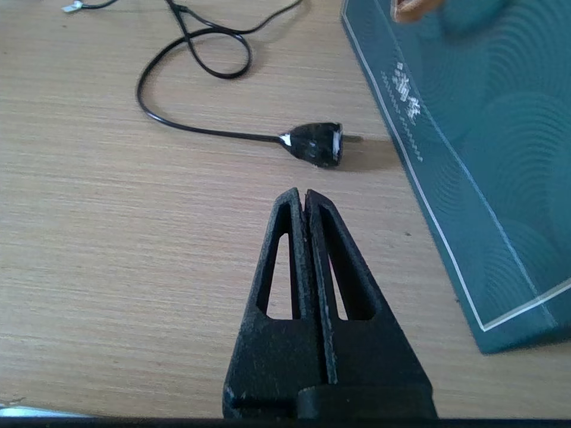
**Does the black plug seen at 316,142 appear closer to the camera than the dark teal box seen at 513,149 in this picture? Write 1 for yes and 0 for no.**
0

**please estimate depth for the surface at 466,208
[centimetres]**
It's about 20.4cm away.

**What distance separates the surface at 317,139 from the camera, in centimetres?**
The camera is 25.6cm from the surface at 317,139.

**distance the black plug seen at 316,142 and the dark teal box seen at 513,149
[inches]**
Best guess: 4.7in.

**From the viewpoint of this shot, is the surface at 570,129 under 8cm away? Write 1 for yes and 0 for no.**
0

